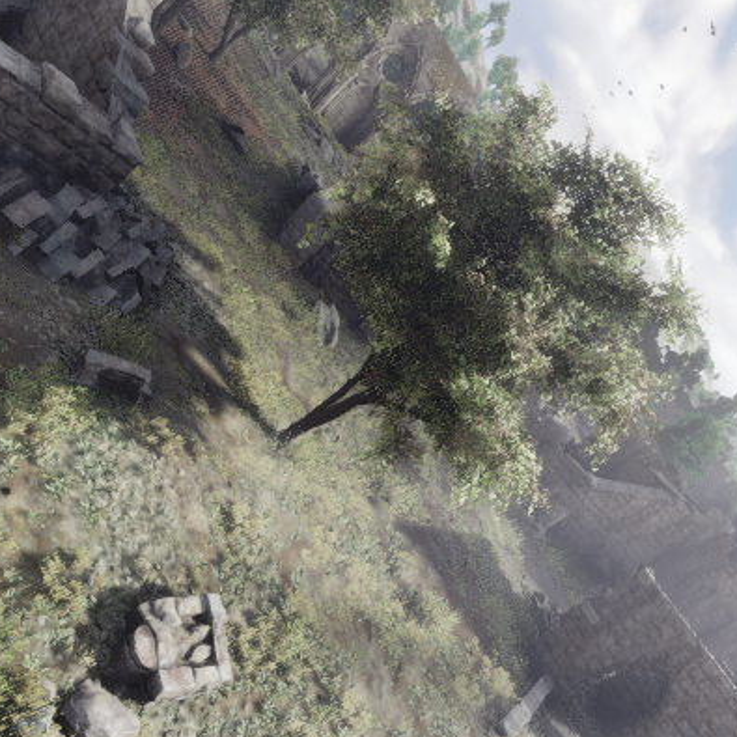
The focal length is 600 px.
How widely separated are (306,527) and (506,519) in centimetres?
1593

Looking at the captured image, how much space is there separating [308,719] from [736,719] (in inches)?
556

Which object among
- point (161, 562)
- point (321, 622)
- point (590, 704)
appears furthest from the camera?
point (590, 704)

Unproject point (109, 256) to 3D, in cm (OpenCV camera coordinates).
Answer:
(-546, -224, 1335)

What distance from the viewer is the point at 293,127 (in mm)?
36171

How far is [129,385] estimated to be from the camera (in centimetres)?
1132

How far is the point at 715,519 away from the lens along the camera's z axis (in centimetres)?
3477

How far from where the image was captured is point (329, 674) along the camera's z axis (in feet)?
36.3

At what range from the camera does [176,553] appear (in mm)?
9750

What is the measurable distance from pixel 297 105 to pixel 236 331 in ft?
90.1

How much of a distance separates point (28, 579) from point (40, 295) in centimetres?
579

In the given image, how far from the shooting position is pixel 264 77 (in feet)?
120

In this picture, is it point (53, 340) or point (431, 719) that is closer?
point (53, 340)

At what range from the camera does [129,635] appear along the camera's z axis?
25.7ft

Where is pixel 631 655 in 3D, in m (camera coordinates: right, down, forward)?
(8.45, 9.22, 17.67)

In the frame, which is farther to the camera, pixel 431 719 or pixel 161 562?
pixel 431 719

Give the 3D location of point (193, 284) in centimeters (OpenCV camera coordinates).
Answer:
(-454, -205, 1628)

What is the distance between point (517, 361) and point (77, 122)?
950 cm

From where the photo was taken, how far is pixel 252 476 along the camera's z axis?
1287cm

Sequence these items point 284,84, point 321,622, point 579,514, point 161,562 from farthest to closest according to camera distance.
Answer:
1. point 284,84
2. point 579,514
3. point 321,622
4. point 161,562

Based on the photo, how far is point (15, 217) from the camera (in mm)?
11962

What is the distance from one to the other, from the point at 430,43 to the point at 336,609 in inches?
1654

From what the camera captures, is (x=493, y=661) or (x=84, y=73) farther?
(x=493, y=661)
